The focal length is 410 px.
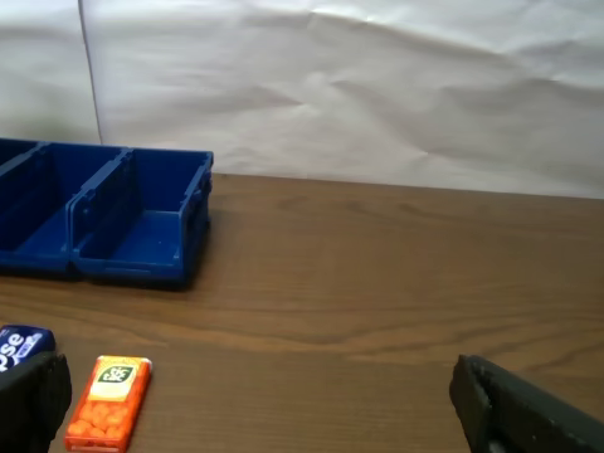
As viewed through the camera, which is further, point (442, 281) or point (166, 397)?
point (442, 281)

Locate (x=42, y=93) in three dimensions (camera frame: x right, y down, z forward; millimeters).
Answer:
(-361, -185, 540)

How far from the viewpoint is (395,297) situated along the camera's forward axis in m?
0.40

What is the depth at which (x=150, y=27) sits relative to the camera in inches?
19.84

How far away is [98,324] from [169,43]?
0.37 meters

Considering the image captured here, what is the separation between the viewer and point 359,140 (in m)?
0.59

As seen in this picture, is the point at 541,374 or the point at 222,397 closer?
the point at 222,397

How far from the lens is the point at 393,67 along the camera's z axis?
544mm

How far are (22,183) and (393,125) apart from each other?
462mm

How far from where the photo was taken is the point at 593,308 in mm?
415

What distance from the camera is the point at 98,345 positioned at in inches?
12.09

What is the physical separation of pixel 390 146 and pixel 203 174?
0.989 feet

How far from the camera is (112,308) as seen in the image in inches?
13.52

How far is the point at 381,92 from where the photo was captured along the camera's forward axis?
558 mm

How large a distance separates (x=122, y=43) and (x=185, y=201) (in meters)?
0.29

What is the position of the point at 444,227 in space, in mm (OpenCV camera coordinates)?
(178, 1, 535)

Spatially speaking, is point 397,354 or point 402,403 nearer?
point 402,403

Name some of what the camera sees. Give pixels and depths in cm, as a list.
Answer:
- white wall (369, 87): 55.4 cm
